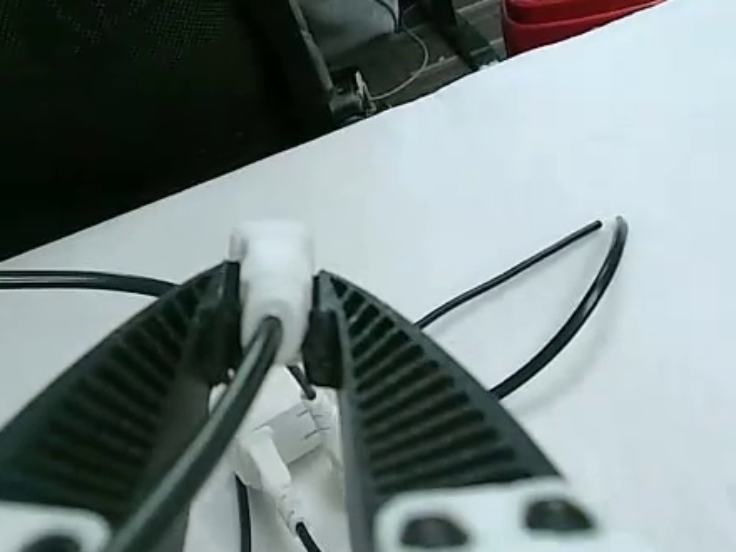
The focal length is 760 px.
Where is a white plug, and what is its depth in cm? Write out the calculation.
Location: (275, 256)
Edges: (240, 292), (311, 292)
Apparent span = 311 - 240 = 71 px
Actual span: about 1.2 cm
Depth = focal length * actual span / apparent span = 760 * 1.2 / 71 = 12.8 cm
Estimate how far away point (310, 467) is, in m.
0.29
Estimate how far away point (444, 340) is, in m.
0.32
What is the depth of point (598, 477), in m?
0.26
